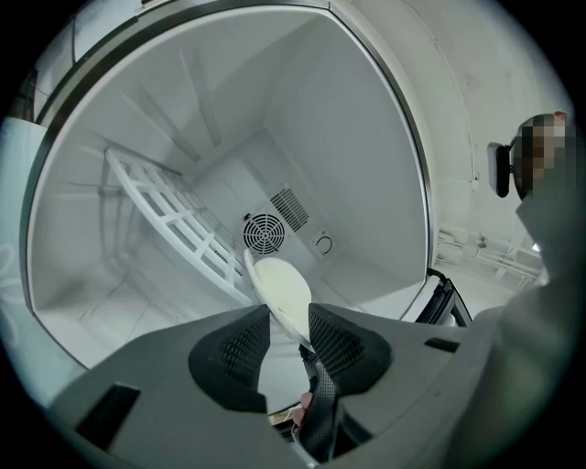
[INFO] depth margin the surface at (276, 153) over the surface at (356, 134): 11.8 centimetres
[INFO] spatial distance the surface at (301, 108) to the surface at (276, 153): 10.9 centimetres
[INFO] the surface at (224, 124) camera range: 13.5 centimetres
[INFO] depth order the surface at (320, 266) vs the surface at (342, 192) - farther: The surface at (320, 266)
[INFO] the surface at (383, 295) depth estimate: 20.3 centimetres
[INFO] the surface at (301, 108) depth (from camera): 13.1 centimetres
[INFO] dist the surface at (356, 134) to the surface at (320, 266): 28.0 centimetres
